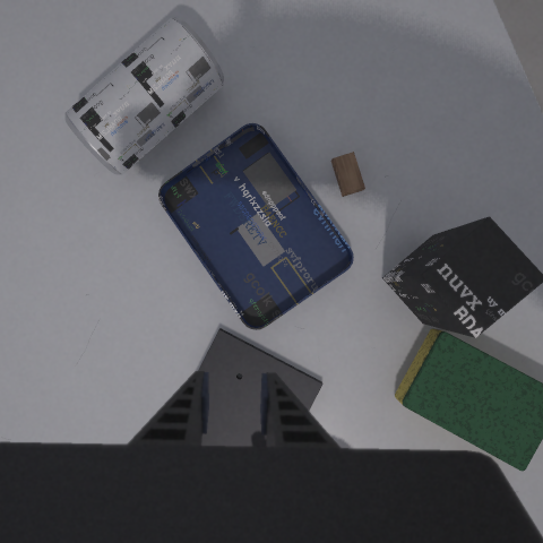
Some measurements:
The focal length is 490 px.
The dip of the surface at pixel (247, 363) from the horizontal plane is 0 deg.
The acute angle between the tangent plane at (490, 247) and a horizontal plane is 0 deg.
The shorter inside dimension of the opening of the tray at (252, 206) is 10.6 cm.
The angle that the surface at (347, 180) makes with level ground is 1 deg.
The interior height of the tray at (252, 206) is 1.6 cm.
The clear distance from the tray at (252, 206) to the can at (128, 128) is 2.8 cm.
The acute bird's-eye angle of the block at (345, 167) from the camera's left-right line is 73 deg.
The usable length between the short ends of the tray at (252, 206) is 14.7 cm.
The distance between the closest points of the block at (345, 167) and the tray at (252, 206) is 2.2 cm.
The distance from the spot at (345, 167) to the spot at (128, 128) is 18.1 cm.
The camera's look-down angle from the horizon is 88 deg.
